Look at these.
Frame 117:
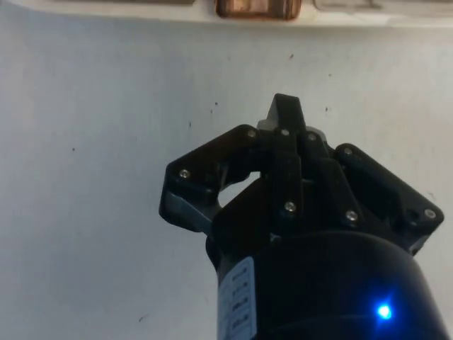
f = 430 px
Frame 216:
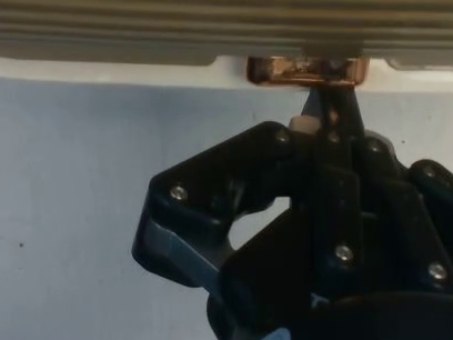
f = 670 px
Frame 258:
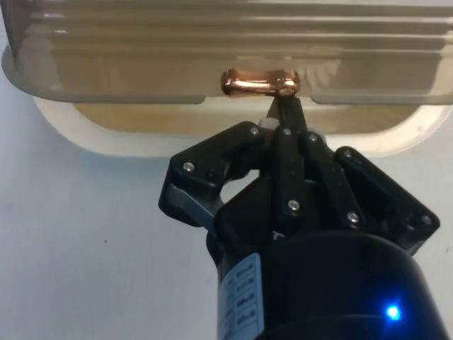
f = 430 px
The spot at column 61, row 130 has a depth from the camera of 369 mm.
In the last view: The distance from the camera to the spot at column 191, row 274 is 554 mm.
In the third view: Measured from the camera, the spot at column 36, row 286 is 558 mm away.
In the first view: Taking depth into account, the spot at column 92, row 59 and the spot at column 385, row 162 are 296 mm apart.
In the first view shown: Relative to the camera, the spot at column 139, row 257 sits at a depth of 486 mm.
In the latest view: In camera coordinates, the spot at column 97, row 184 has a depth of 519 mm.
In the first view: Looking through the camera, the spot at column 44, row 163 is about 432 mm away.
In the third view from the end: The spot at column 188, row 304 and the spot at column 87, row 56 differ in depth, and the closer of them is the spot at column 87, row 56.
